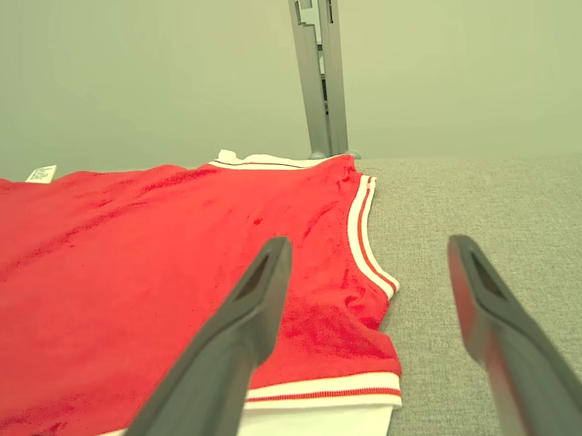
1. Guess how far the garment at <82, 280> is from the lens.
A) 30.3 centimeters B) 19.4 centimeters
A
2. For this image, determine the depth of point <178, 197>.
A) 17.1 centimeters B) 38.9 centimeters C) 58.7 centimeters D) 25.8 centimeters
B
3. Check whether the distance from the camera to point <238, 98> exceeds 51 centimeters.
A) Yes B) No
A
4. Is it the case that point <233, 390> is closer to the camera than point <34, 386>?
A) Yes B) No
A
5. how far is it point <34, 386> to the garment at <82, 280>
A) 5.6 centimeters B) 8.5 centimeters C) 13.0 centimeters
B
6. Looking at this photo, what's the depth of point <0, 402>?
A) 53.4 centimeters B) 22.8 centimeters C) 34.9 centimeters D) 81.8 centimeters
B
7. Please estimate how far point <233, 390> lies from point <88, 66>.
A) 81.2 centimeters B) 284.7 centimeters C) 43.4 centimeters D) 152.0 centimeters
A
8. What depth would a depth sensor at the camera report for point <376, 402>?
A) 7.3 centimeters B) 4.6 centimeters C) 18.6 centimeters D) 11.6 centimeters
C
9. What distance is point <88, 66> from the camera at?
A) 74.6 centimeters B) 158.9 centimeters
A
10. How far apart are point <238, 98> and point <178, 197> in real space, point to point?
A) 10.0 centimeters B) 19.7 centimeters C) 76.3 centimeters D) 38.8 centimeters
D
